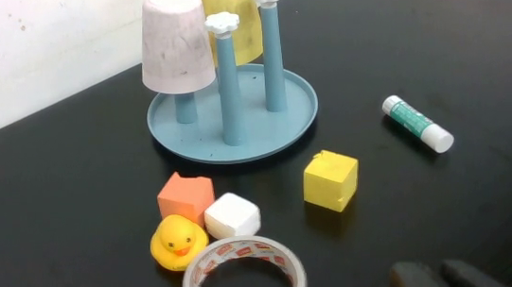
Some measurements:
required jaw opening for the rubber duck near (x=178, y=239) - 4.0cm
